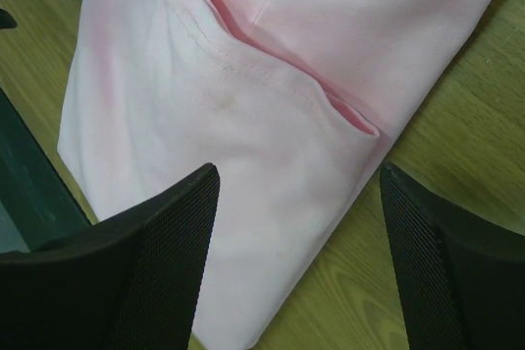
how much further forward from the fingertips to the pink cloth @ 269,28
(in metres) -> 0.078 m
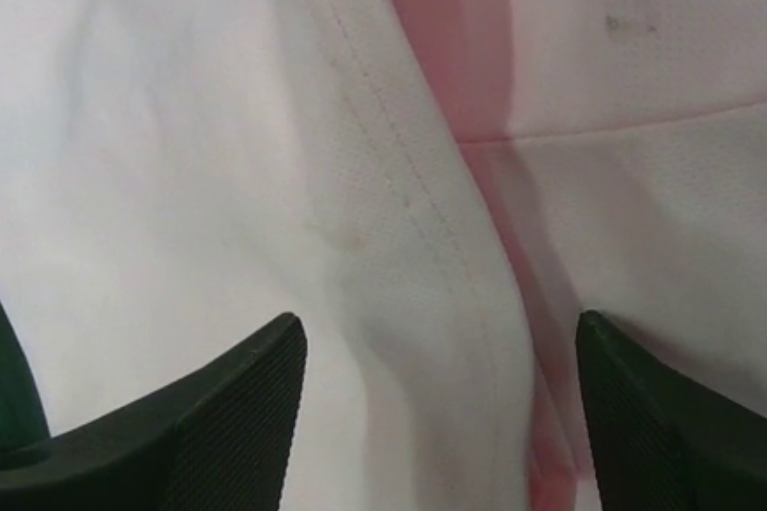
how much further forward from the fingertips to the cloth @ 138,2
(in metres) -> 0.076 m
